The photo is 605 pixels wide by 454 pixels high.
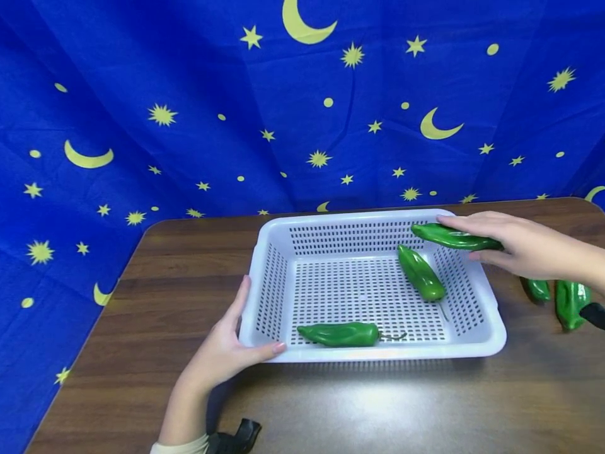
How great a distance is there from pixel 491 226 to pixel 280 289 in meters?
0.351

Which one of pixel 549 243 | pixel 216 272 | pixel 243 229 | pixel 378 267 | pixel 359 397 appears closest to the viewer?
pixel 549 243

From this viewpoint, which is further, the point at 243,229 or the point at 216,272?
the point at 243,229

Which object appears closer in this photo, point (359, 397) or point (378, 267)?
point (359, 397)

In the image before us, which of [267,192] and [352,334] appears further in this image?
[267,192]

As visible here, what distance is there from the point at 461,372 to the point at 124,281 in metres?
0.643

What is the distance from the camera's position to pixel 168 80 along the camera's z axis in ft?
1.468

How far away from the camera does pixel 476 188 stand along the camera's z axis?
59.2cm

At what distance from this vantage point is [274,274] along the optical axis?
0.525m

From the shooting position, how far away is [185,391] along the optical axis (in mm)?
366

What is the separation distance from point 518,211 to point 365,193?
1.068ft

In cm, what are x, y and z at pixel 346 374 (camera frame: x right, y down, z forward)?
(6.8, 25.2, 45.2)

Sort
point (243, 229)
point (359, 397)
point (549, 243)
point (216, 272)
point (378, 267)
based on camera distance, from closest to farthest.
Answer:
point (549, 243) → point (359, 397) → point (378, 267) → point (216, 272) → point (243, 229)

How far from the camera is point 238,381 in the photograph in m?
0.468

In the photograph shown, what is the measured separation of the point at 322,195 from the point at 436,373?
412 mm

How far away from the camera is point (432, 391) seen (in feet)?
1.351

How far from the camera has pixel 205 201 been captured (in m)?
0.676

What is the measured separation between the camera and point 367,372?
450 mm

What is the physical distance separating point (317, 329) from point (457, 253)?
0.263 m

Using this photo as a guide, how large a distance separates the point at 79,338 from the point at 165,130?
1.399 ft

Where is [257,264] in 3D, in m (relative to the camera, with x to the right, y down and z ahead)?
(-0.072, 0.068, 0.489)

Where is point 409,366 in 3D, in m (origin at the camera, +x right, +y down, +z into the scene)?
(0.163, 0.238, 0.443)

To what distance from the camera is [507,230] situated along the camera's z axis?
1.055ft
